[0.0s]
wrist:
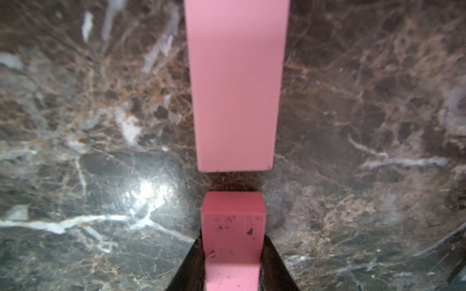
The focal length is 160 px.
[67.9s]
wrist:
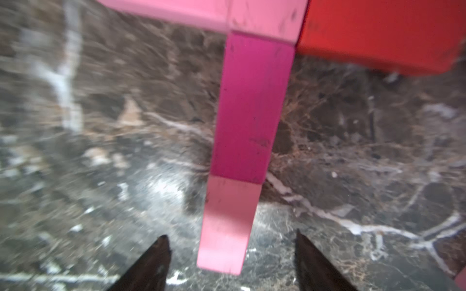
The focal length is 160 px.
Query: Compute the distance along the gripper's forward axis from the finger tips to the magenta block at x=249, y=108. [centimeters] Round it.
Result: 1 centimeter
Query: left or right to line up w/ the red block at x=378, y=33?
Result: Right
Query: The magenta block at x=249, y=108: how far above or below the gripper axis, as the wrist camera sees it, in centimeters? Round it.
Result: 7 centimeters up
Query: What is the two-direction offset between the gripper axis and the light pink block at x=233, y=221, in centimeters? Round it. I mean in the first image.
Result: 0 centimeters to the right; 3 centimeters up
